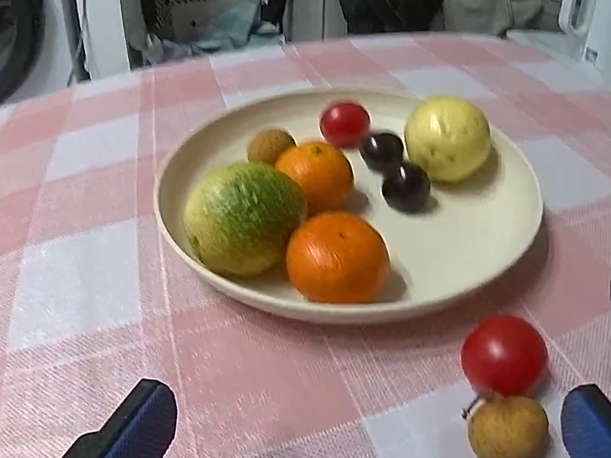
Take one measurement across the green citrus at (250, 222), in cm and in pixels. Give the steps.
Actual size: about 4.4 cm
Endpoints: (191, 192), (287, 241)
Size in pixels = sqrt((287 - 191)^2 + (241 - 192)^2) = 108 px
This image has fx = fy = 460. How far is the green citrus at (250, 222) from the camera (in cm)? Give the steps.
Distance = focal length * actual size / size in pixels = 460 * 4.4 / 108 = 18.7 cm
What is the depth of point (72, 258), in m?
0.208
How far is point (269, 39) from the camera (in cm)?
149.1
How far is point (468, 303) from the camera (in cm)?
20.0
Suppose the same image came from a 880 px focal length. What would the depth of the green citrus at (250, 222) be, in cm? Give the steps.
Distance = focal length * actual size / size in pixels = 880 * 4.4 / 108 = 35.9 cm
